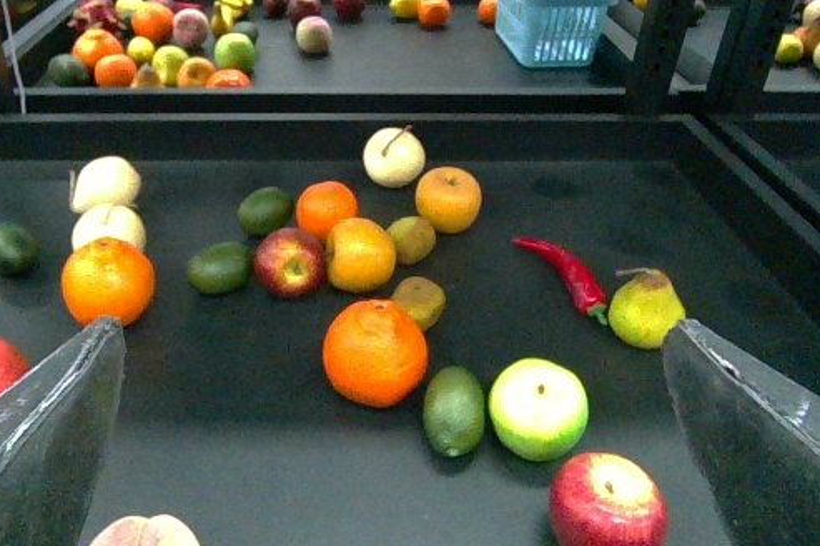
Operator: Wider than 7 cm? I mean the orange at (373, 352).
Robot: yep
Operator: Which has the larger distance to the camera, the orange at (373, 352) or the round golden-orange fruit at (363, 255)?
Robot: the round golden-orange fruit
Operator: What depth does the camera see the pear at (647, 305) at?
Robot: 67.3 cm
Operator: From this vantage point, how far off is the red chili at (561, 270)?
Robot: 79.0 cm
